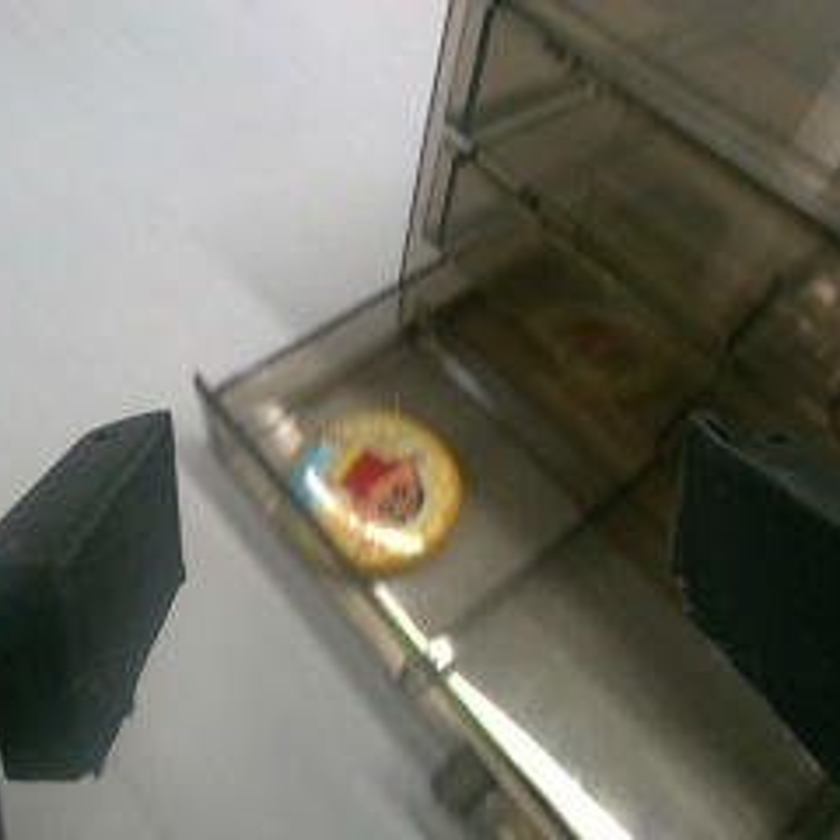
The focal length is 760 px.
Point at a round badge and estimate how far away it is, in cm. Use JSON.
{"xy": [379, 488], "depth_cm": 18.5}
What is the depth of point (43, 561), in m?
0.066
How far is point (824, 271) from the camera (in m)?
0.115
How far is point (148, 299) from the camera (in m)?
0.225
